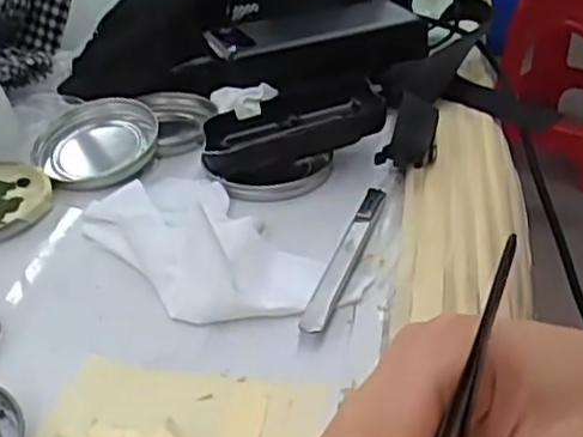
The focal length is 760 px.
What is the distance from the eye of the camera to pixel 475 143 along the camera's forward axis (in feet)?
1.612

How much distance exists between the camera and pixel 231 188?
0.436 metres

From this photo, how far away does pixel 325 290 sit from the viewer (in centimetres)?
36.0

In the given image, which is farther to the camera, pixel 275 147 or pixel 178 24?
pixel 178 24

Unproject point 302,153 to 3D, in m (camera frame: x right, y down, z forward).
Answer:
(0.006, -0.039, 0.455)

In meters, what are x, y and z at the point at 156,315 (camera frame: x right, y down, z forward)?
(-0.064, 0.046, 0.358)

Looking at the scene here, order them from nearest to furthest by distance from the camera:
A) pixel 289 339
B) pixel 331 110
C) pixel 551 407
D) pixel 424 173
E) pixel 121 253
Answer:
pixel 551 407, pixel 289 339, pixel 121 253, pixel 424 173, pixel 331 110

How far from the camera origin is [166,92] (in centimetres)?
55.0

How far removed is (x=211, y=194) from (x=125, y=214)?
0.051 m

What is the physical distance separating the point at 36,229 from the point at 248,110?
152 millimetres

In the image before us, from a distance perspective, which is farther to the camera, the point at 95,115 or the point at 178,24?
the point at 178,24

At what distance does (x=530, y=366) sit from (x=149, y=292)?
20.9 cm

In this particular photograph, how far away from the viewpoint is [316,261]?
0.385 m

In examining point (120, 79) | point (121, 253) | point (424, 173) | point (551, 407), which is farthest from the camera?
point (120, 79)

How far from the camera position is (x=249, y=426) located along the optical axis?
0.294m

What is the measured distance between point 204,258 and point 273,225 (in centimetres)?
6.5

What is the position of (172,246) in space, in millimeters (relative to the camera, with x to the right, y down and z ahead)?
(-57, 13, 367)

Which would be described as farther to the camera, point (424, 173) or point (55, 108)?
point (55, 108)

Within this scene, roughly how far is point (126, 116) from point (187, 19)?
0.124m

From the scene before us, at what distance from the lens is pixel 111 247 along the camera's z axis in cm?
39.5

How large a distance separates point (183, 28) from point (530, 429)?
44.5 centimetres

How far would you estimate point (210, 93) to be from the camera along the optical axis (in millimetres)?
534

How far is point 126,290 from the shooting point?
37.3 centimetres
